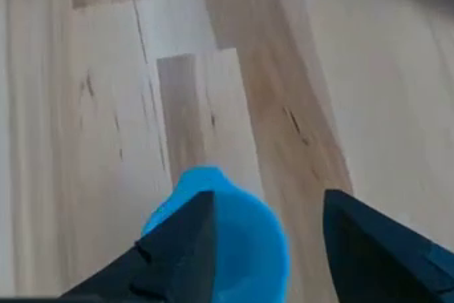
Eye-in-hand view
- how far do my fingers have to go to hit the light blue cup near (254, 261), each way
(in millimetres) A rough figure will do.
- Left: 1 millimeter, then down: 58 millimeters, then forward: 55 millimeters.
